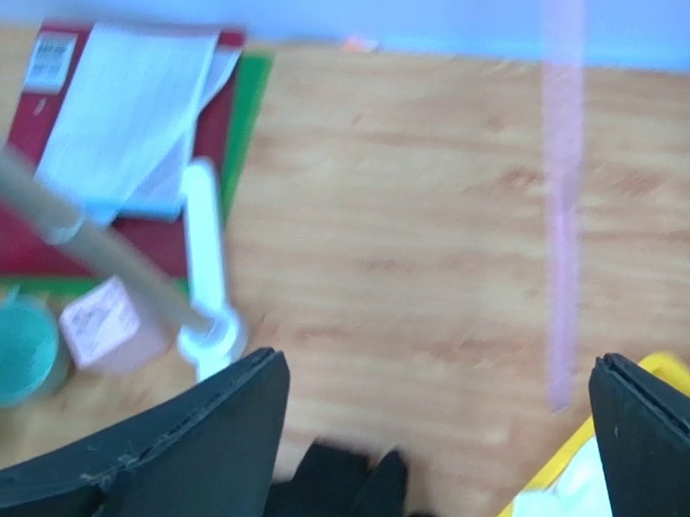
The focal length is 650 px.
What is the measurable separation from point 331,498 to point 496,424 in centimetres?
15.5

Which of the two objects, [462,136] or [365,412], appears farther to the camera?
[462,136]

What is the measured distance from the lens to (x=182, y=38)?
2.605 feet

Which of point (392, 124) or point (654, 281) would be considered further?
point (392, 124)

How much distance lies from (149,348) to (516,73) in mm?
471

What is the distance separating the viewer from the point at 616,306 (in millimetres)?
569

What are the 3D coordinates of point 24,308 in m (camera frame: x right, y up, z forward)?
(-0.292, -0.047, 0.642)

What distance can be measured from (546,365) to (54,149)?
561 mm

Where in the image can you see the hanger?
[561, 165]

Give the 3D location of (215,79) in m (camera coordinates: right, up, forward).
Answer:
(-0.141, 0.200, 0.762)

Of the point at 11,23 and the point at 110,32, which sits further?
the point at 11,23

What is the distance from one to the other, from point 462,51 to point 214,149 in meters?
0.293

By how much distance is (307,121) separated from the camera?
724mm

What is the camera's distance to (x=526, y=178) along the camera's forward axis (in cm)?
64.1

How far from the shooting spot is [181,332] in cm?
62.2

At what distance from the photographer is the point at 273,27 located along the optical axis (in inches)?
30.48

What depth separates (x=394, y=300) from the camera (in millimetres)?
620

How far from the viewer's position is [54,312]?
0.690 meters
